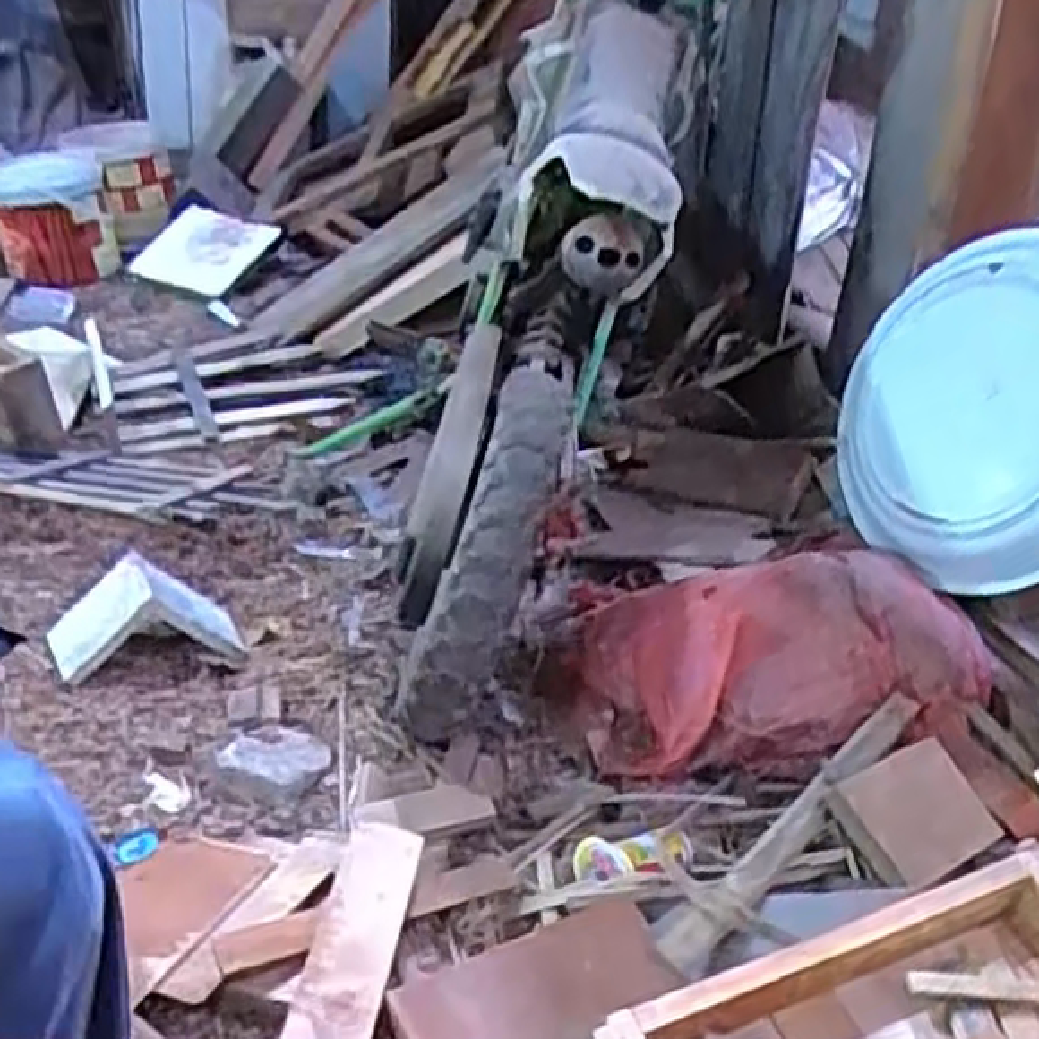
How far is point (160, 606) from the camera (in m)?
1.16
